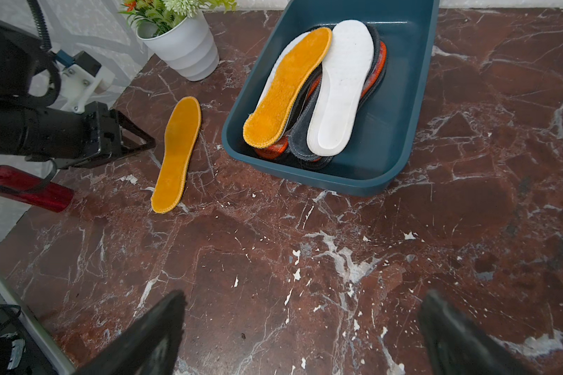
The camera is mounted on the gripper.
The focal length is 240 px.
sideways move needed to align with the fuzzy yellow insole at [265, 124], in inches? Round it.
Left: 2 in.

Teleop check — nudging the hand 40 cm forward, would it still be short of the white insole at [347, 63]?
No.

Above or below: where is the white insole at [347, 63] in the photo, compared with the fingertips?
Above.

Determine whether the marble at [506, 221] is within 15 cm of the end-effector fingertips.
No.

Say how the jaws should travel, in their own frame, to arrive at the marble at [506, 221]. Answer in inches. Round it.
Right: 9 in, down: 3 in, forward: 6 in.

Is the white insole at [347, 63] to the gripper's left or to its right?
Right.

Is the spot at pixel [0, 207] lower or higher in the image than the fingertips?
Higher.

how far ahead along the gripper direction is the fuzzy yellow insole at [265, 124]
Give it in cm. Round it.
26 cm.

